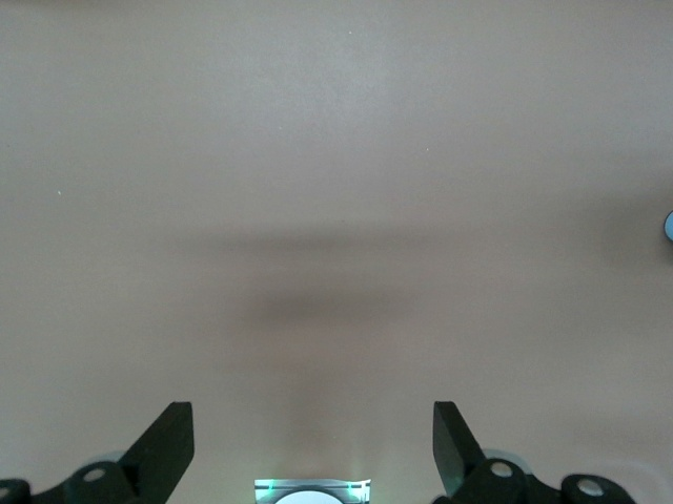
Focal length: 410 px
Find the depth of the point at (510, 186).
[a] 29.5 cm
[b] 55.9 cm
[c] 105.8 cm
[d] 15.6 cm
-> b
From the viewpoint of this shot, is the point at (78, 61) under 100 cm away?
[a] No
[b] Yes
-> b
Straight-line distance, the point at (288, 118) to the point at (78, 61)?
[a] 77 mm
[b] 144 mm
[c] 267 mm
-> c
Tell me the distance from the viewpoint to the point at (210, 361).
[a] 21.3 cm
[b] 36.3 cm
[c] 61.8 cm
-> c
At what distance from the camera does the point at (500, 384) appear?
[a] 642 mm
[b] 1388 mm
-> a
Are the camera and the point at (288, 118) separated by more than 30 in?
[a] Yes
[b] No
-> b
